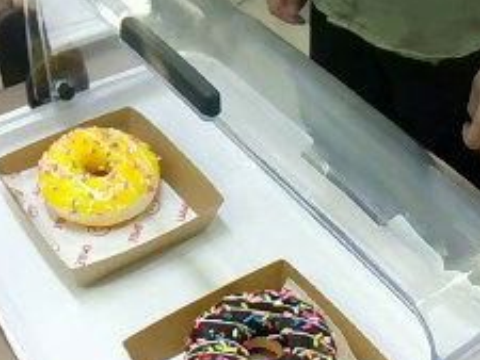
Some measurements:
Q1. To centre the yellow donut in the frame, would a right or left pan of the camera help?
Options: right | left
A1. left

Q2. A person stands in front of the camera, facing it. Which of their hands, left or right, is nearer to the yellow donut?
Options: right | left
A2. right

